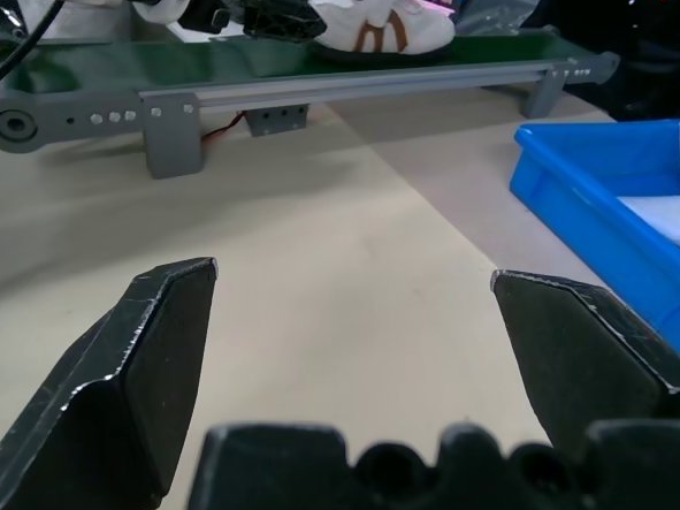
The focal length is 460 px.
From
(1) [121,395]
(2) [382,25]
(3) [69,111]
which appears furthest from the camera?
(2) [382,25]

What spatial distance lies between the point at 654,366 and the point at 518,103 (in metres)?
0.626

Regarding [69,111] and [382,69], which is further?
[382,69]

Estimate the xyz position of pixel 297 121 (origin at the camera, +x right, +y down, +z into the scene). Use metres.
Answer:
(-0.042, -0.133, 0.455)

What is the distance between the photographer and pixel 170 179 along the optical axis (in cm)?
36.6

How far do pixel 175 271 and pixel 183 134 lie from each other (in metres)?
0.299

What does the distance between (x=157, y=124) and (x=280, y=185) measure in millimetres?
107

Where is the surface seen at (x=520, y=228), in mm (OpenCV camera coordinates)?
(155, -23, 397)

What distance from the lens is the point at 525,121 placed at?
22.55 inches

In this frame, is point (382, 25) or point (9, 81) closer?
point (9, 81)

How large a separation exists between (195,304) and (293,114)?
0.389 metres

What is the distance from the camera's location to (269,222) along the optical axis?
1.136 feet

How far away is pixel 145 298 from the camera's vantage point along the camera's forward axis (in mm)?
70

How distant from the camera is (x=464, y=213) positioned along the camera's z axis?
401 millimetres

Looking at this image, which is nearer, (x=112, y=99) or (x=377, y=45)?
(x=112, y=99)

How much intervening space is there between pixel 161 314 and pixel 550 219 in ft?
1.268

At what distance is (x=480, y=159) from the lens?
48.0cm

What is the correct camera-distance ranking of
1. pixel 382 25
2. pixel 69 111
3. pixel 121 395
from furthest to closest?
pixel 382 25 > pixel 69 111 > pixel 121 395

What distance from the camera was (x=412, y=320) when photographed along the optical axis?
0.961 ft

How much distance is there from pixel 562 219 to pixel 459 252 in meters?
0.097

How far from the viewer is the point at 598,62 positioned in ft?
1.932

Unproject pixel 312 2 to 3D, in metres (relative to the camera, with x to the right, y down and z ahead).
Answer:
(-0.023, -0.213, 0.383)

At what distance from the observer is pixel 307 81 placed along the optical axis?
38.7cm
